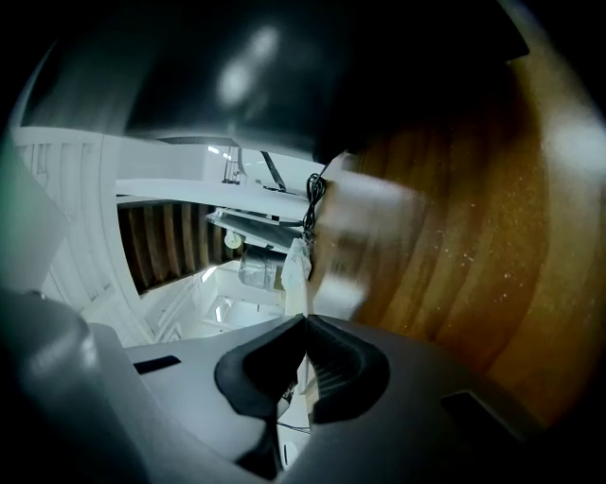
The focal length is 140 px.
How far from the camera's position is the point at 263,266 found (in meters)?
2.444

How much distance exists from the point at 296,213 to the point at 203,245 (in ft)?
8.475

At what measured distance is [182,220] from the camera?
86.44 inches

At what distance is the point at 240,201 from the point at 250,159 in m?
0.451

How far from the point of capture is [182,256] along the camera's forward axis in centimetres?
238.3

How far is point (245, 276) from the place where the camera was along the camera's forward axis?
249.4 centimetres

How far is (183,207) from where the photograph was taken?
211.0 centimetres

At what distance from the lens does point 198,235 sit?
8.554ft

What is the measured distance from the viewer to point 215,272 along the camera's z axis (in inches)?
158.21

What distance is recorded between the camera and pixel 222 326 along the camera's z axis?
3435 millimetres

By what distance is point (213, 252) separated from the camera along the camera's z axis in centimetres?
306.5

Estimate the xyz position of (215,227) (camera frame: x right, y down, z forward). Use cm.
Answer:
(-195.8, -41.1, 286.1)

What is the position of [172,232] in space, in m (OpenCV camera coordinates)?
(-2.317, -0.246, 2.005)

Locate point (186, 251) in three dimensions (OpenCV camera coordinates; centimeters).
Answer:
(-239.5, 12.1, 243.0)
